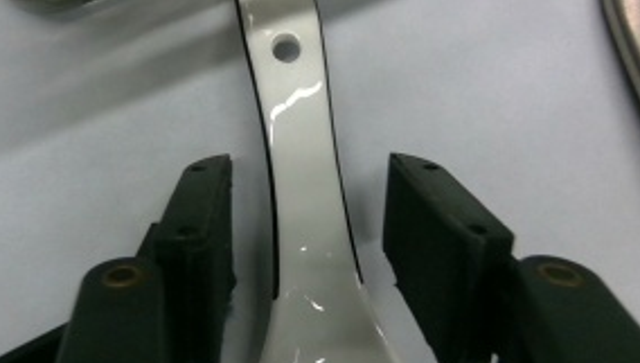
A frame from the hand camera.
Question: Is the camera more than 52 millimetres away from the spoon handle @ (298, 136)?
Answer: yep

Question: Say how much deeper pixel (589, 55) sits than pixel (307, 246).
Answer: around 22 millimetres

Question: Would you say pixel (330, 50) lies more than 200 millimetres from where the camera is?
Answer: nope

